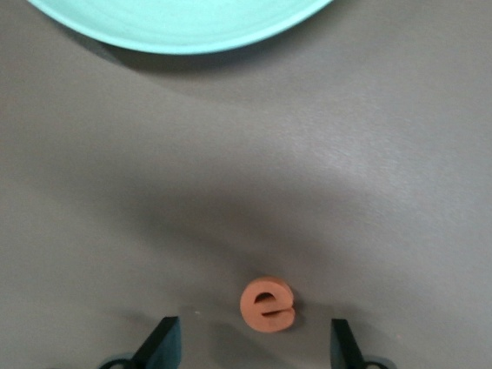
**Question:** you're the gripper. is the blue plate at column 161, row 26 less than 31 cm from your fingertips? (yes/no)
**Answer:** Yes.

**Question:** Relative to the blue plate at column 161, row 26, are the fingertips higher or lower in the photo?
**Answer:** Lower.

